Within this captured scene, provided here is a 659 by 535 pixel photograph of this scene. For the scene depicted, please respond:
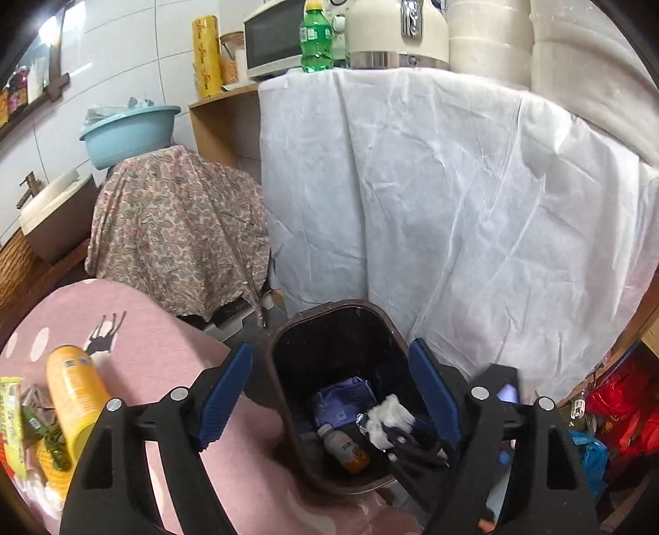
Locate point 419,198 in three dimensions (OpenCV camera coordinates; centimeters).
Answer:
(11.3, -9.9, 29.5)

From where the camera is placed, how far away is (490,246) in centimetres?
24.7

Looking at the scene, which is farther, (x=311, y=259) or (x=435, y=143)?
(x=311, y=259)

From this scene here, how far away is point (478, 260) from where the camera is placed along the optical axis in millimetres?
263

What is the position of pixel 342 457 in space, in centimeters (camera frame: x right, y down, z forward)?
(2.6, 39.6, 45.1)

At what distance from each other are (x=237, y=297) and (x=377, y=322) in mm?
635

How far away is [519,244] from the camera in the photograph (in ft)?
0.73

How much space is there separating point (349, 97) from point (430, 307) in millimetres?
333

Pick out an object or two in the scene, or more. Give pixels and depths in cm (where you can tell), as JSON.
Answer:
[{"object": "pink-covered bench", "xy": [164, 353], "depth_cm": 19.8}, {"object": "yellow roll", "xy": [205, 56]}, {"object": "dark trash bin", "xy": [338, 324], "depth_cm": 45.7}, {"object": "yellow can", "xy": [76, 397]}, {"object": "microwave", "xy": [273, 39]}, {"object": "hanging white sheet", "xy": [453, 214], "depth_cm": 26.9}]

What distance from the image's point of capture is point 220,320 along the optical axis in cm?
93.2

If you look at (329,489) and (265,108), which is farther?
(265,108)

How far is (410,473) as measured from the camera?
0.16 metres

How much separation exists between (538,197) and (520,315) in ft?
0.45

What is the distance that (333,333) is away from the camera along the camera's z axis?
0.47m

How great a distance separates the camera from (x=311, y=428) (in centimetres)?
50.4

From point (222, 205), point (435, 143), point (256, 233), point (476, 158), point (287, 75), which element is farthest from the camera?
point (256, 233)

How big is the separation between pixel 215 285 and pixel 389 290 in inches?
23.74

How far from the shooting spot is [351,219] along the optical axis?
425 millimetres
